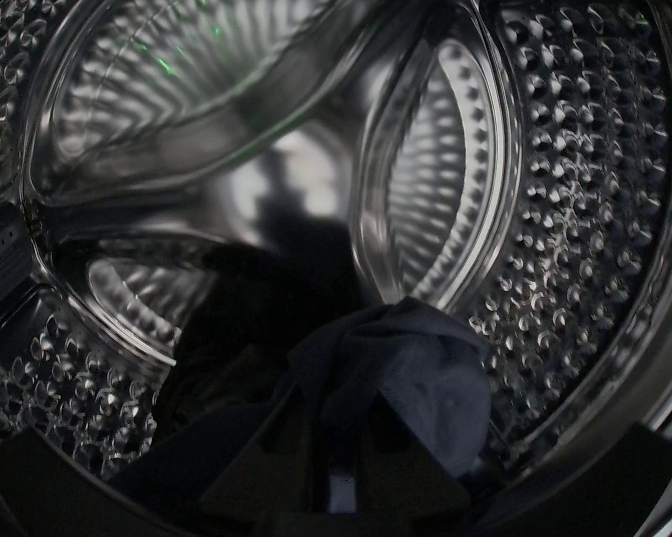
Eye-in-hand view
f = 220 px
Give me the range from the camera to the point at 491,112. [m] 0.177 m
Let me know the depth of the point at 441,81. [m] 0.147 m
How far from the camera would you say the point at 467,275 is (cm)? 27.2 cm
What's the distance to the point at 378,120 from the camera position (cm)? 12.8 cm
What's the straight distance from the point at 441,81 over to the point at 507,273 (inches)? 9.0 in
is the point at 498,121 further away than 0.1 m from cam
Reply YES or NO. YES
